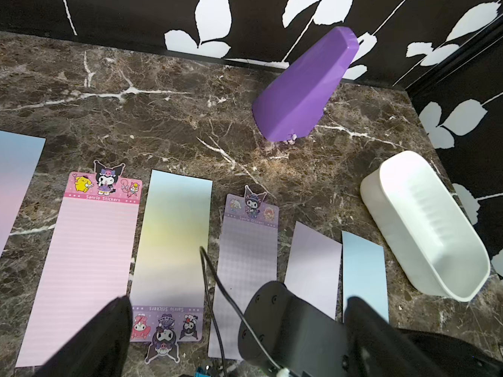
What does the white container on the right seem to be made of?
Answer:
It seems to be made of smooth plastic.
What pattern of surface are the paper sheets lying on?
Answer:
a dark marble-patterned surface
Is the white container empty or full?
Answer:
empty
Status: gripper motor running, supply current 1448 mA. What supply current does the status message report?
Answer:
1448 mA
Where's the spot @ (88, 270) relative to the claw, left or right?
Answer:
left
